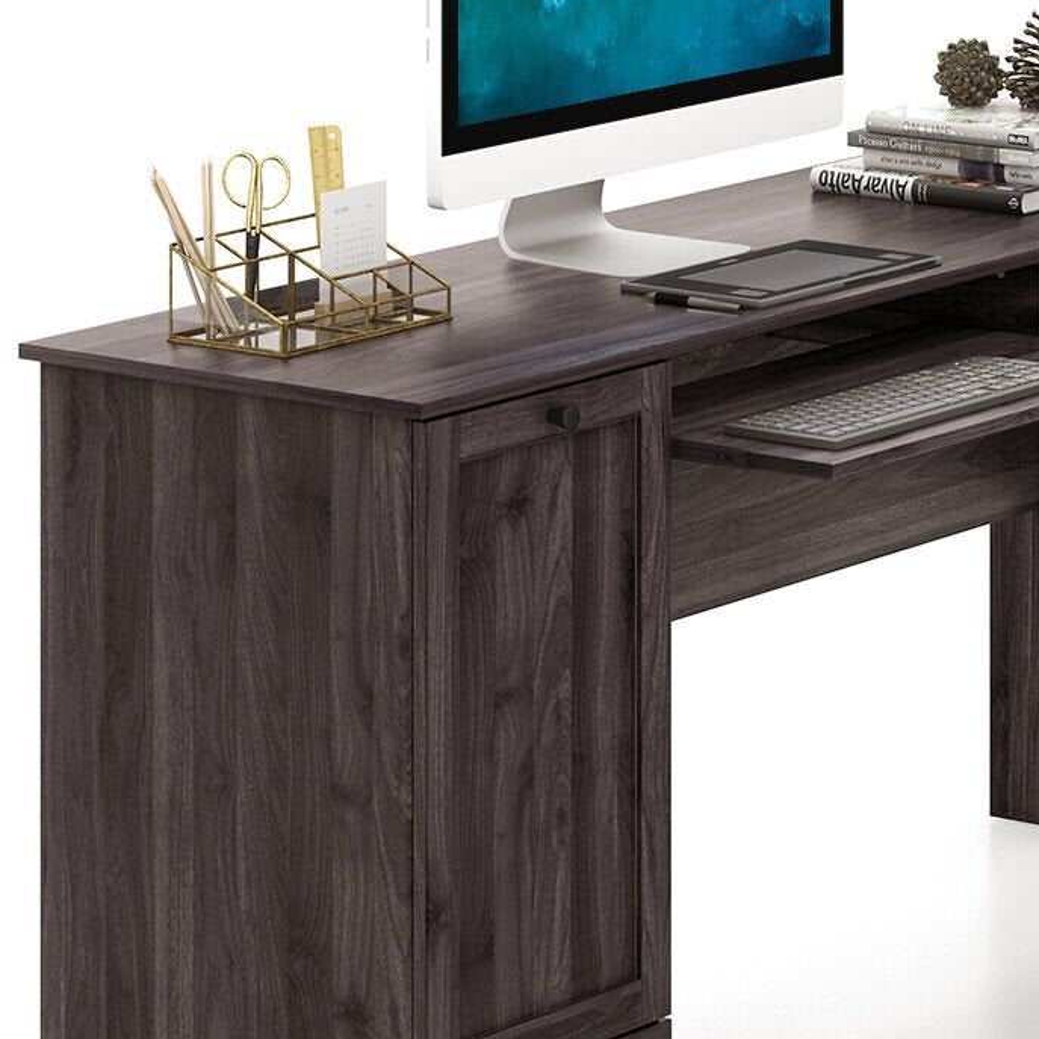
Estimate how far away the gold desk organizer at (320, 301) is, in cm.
813.0
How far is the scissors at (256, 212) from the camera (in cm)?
813.6
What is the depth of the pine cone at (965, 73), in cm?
961.8
